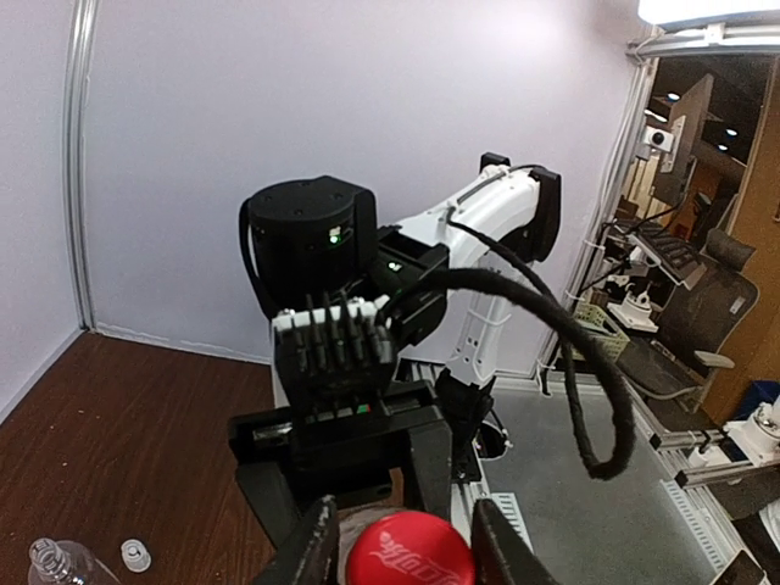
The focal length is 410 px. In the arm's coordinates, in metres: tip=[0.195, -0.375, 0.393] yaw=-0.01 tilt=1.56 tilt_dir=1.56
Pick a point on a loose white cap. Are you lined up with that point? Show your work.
Loose white cap: pixel (134, 555)
Spot straight below the gripper: (405, 517)
Gap right in the picture ≈ -0.244 m
Gap up in the picture ≈ 0.119 m (measured parallel to the ground, though from here the point appears below the landing spot)
Picture right, in the arm's axes = (cos(yaw), sin(yaw)) = (cos(-0.01), sin(-0.01)) = (1.000, -0.010)
Picture up, in the arm's axes = (-sin(yaw), cos(yaw)) = (0.010, 1.000)
Move = gap right × picture right + gap up × picture up = -0.244 × (1.000, -0.010) + 0.119 × (0.010, 1.000) = (-0.243, 0.121) m
Target = tip + move = (0.195, -0.375) + (-0.243, 0.121) = (-0.048, -0.254) m
Length of the move = √((-0.243)² + 0.121²) = 0.271 m
Lined up (within 0.02 m)? 0.271 ≥ 0.02, so no
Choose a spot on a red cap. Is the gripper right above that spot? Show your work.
Red cap: pixel (408, 553)
Spot straight below the gripper: (405, 517)
Gap right in the picture ≈ 0.000 m
Gap up in the picture ≈ -0.014 m
Picture right, in the arm's axes = (cos(yaw), sin(yaw)) = (cos(-0.01), sin(-0.01)) = (1.000, -0.010)
Picture up, in the arm's axes = (-sin(yaw), cos(yaw)) = (0.010, 1.000)
Move = gap right × picture right + gap up × picture up = 0.000 × (1.000, -0.010) + (-0.014) × (0.010, 1.000) = (0.000, -0.014) m
Target = tip + move = (0.195, -0.375) + (0.000, -0.014) = (0.195, -0.389) m
Length of the move = √(0.000² + (-0.014)²) = 0.014 m
Lined up (within 0.02 m)? 0.014 < 0.02, so yes
